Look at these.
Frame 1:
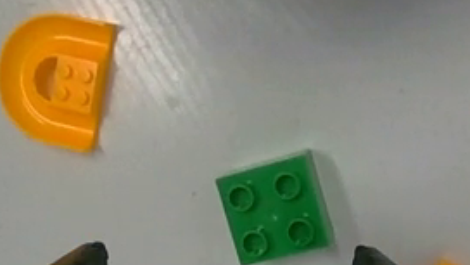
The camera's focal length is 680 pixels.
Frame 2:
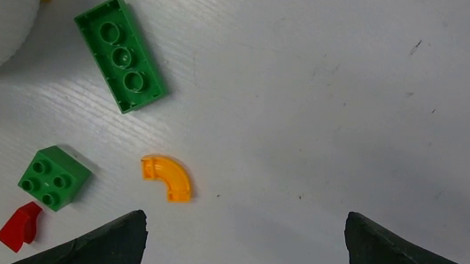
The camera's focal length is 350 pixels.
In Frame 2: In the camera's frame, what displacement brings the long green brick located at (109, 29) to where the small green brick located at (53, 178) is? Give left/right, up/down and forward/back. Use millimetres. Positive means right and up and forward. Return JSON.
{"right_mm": -43, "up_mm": -94, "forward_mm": 13}
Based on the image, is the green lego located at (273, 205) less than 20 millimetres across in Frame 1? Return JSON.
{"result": false}
